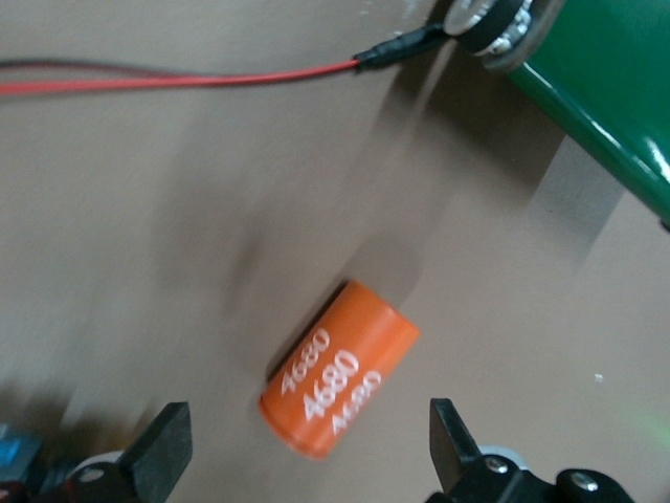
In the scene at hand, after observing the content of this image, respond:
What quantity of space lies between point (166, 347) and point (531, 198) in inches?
8.94

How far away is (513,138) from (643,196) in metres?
0.073

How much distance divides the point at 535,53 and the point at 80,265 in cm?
20.4

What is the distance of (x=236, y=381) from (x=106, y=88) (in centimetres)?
14.9

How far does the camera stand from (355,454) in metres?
0.254

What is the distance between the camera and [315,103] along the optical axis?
19.3 cm

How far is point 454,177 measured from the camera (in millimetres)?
230

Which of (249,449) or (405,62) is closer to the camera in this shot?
(405,62)

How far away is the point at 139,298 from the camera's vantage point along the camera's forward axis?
0.612ft

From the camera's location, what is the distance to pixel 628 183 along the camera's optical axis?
19.9cm

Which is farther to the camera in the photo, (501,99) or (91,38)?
(501,99)

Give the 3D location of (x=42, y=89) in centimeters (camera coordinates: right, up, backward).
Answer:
(-11.4, 6.4, -15.5)

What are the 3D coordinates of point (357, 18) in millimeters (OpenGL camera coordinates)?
(9, 112, -190)

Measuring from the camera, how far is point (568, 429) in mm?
324

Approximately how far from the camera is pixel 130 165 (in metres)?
0.172

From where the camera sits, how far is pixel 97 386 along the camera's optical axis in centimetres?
18.9

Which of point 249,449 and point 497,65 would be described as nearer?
point 497,65

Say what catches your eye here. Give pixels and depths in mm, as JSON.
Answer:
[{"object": "orange cylinder", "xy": [340, 383], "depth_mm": 190}]
